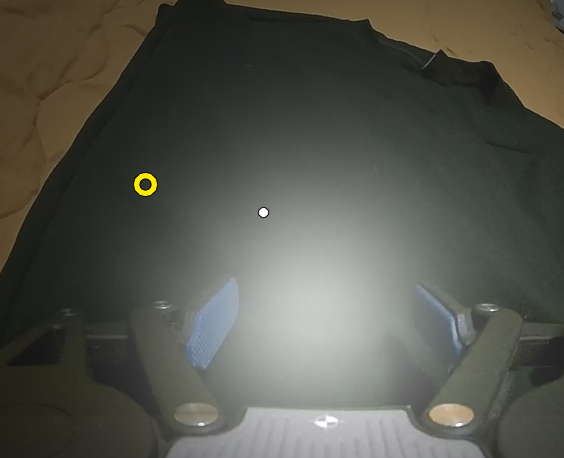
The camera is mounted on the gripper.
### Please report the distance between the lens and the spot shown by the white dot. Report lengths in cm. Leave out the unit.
19.3

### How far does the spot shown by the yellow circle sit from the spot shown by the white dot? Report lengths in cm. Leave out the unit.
5.3

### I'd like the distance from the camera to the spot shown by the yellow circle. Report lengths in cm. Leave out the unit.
17.5

